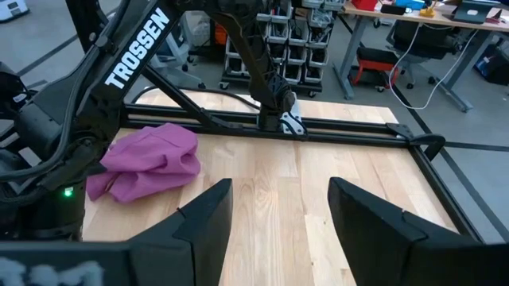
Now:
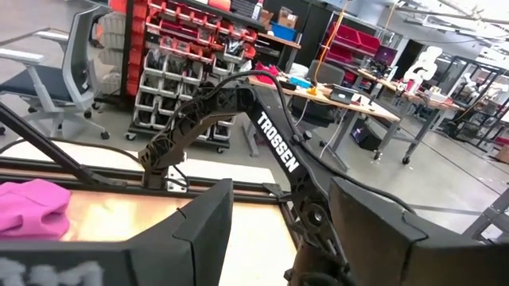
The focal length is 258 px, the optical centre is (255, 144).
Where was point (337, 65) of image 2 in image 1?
out of view
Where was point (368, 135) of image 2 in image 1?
[501, 65]
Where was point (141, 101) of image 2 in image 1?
[230, 48]
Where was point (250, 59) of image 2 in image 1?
out of view
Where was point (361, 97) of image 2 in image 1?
[501, 11]
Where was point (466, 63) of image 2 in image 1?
out of view
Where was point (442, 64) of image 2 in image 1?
out of view
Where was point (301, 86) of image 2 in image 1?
[413, 8]
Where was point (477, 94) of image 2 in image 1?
out of view
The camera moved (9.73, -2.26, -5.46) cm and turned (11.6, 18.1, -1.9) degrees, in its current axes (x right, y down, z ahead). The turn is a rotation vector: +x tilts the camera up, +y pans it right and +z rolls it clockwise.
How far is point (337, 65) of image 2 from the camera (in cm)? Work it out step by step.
Same point in image 1: out of view, so can't triangulate
Depth by eye ≈ 480.9 cm
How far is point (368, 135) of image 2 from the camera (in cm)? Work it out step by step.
Same point in image 1: (501, 65)
Lens distortion: small
With the camera's turn undone = (501, 65) rotated by (-11.6, -18.1, 1.9) degrees = (374, 135)
Disparity in x = 374 − 368 = 6 px, too small to triangulate
Depth by eye ≈ 378.1 cm
